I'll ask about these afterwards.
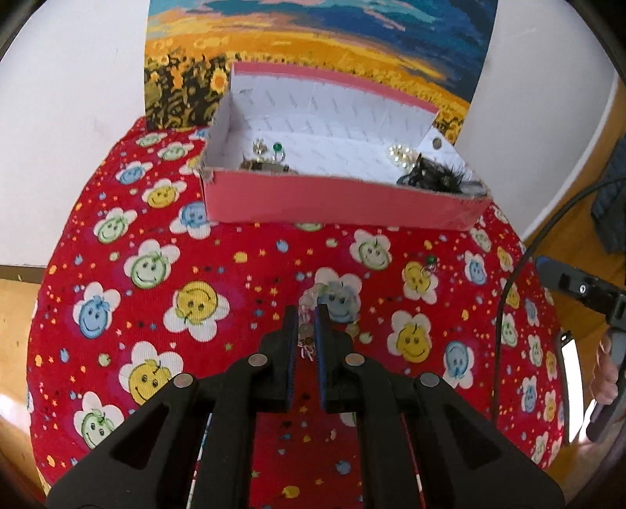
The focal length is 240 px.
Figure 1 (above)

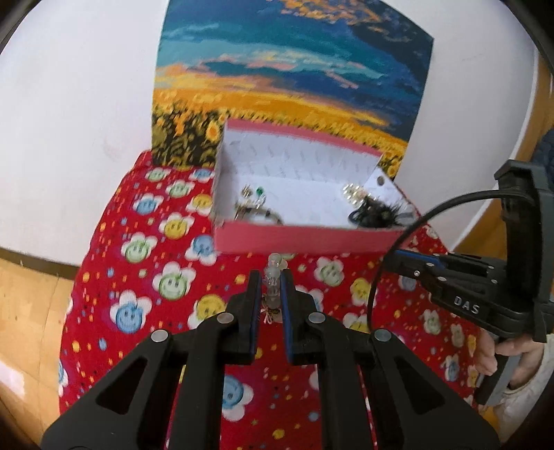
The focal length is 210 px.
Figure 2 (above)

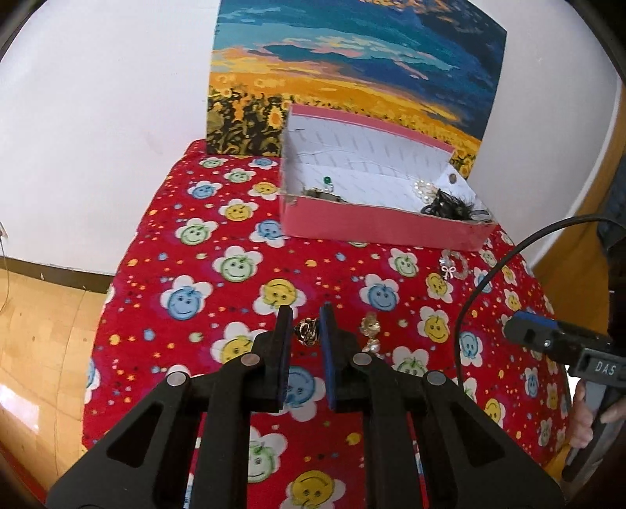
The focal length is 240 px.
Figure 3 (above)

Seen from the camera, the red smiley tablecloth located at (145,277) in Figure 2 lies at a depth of 0.177 m.
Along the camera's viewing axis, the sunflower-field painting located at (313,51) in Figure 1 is 0.224 m out.
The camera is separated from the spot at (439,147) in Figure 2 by 0.436 m.
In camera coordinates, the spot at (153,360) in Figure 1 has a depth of 0.107 m.
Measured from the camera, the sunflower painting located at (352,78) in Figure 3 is 0.285 m away.
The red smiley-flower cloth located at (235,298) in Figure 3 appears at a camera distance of 0.180 m.
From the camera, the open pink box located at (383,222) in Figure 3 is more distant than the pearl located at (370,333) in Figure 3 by 0.048 m.
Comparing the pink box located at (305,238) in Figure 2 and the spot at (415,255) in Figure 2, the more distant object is the pink box located at (305,238) in Figure 2.
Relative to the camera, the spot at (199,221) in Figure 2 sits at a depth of 0.248 m.
